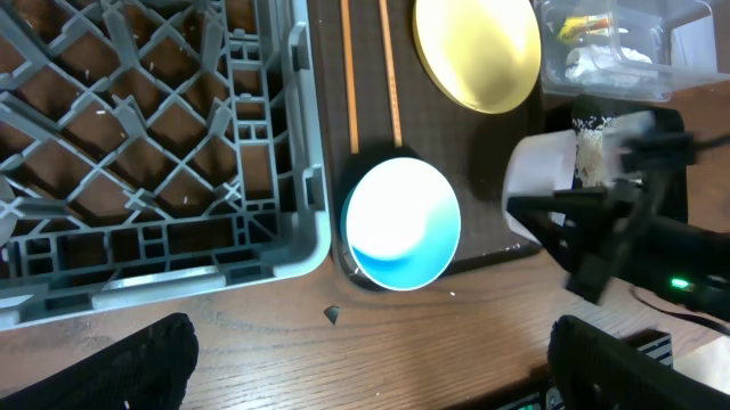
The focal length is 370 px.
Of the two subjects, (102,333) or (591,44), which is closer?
(102,333)

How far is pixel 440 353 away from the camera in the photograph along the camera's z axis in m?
0.41

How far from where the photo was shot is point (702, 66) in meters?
0.59

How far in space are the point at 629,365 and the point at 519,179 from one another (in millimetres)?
299

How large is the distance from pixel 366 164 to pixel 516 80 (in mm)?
233

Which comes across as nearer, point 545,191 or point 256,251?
point 256,251

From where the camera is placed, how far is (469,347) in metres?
0.43

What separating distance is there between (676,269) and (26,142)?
0.46 metres

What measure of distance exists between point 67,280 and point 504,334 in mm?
434

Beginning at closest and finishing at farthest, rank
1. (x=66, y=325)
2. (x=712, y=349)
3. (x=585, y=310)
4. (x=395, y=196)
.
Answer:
1. (x=66, y=325)
2. (x=395, y=196)
3. (x=585, y=310)
4. (x=712, y=349)

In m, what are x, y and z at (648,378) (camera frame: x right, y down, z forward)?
(0.048, 0.030, 0.063)

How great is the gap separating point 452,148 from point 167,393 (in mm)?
374

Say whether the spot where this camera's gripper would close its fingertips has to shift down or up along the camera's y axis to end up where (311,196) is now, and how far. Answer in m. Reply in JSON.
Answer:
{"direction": "up", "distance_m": 0.040}

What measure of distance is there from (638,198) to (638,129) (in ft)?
0.16

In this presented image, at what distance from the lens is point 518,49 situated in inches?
18.07

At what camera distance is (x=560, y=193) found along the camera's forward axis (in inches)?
12.46

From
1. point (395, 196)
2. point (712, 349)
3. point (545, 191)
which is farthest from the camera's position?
point (712, 349)

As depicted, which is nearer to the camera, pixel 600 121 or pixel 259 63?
pixel 259 63

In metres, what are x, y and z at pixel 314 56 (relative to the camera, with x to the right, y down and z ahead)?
(-0.050, -0.140, 0.346)

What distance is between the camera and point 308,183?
0.26m

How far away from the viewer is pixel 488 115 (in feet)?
1.45

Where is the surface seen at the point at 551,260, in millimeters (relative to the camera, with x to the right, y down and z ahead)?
(244, 73, 490)

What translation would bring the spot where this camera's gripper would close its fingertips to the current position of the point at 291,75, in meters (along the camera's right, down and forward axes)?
(-0.053, -0.125, 0.164)

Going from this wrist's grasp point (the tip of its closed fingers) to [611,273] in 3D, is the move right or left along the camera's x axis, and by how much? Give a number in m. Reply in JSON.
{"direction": "right", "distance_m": 0.176}

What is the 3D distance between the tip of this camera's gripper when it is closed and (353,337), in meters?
0.28

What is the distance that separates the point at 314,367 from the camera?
1.131 feet

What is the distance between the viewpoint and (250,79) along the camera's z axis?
1.037 ft
